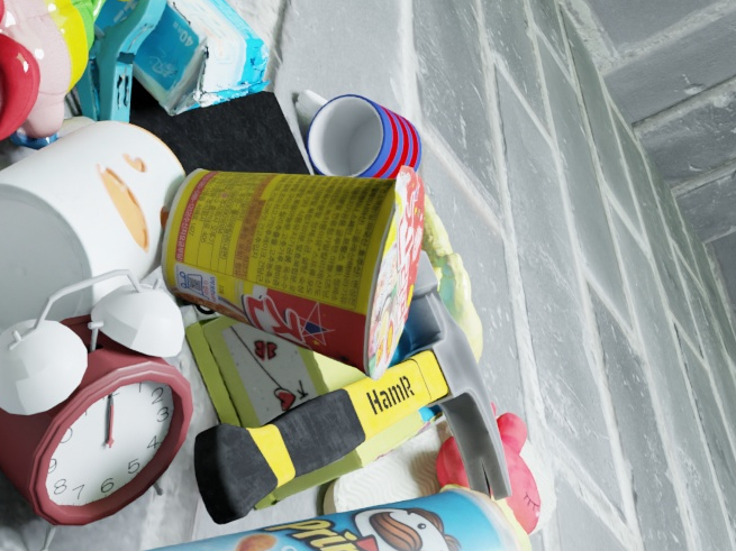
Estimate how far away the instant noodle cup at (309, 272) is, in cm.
51.1
